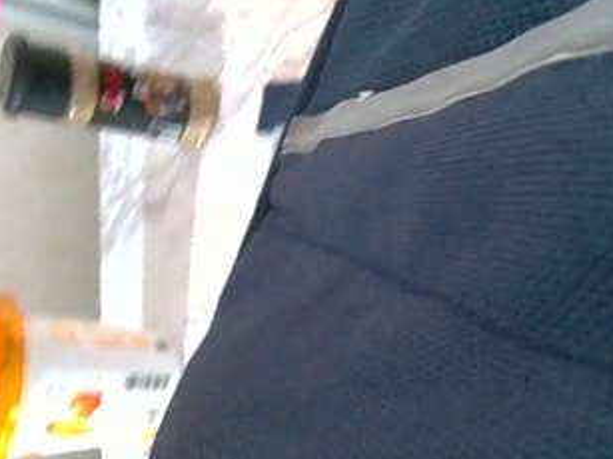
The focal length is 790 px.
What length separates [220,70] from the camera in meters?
0.452

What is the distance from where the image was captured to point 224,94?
0.446m

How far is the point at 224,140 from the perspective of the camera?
43.7 cm

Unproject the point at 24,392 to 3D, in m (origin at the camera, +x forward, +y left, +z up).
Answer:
(0.393, 0.138, -0.081)

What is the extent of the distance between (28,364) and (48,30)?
381 millimetres

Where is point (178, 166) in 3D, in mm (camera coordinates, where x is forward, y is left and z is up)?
(485, 75, 36)

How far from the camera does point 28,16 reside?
684 mm

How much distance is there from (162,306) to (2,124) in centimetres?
25.9

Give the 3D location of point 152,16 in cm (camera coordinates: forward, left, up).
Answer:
(55.1, 10.0, 13.9)

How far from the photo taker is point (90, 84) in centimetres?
41.5

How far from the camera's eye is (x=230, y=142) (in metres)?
0.432

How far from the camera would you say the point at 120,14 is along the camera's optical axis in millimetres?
606

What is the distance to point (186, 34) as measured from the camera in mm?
498

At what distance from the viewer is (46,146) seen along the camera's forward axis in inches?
26.20
